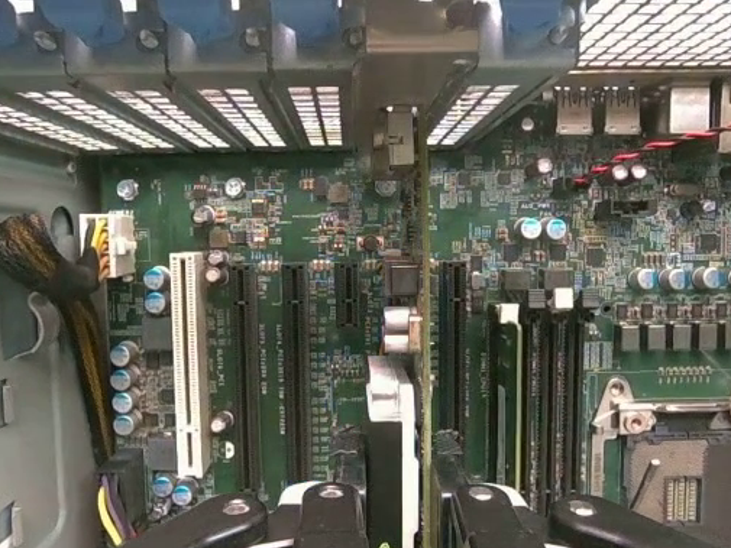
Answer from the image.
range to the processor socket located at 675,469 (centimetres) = 23.1
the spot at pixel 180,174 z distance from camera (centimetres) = 22.1
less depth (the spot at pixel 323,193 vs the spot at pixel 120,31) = spot at pixel 120,31
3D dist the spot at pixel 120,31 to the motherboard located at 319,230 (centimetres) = 12.3
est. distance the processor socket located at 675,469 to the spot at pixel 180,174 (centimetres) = 23.1
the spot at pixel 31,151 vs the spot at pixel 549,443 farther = spot at pixel 549,443
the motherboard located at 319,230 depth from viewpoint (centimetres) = 22.4
